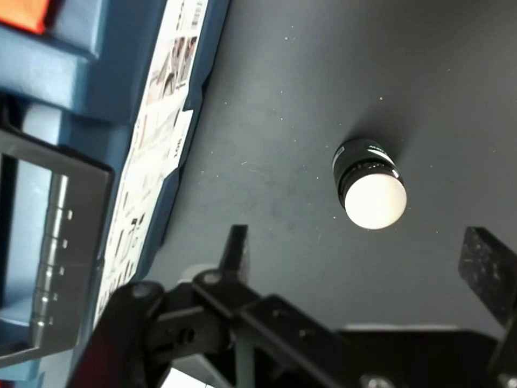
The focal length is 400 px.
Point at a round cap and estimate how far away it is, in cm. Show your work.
Pixel: (376, 195)
Opposite edges: (344, 201), (406, 201)
Span in the image = 406 - 344 = 62 px
Actual span ≈ 5.5 cm
Distance from the camera = focal length * actual span / span in the image = 400 * 5.5 / 62 = 35.5 cm
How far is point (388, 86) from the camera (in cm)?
43.2
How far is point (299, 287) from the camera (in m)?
0.539
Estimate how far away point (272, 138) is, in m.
0.461
